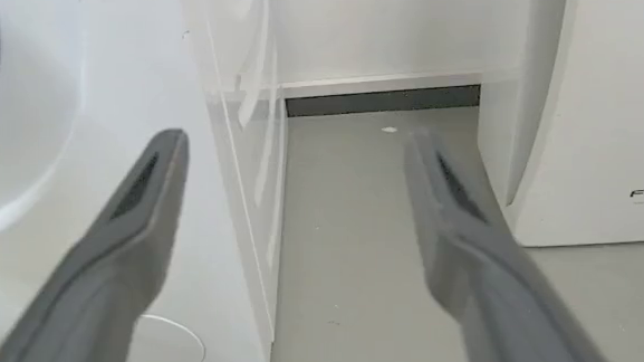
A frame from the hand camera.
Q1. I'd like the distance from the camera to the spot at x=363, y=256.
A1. 754 mm.

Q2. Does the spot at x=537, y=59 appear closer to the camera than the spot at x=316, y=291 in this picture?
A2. Yes.

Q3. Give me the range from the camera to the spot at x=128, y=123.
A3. 381 mm.

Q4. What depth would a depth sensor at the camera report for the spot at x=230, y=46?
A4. 470 mm.

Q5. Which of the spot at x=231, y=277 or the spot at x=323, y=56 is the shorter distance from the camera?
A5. The spot at x=231, y=277.

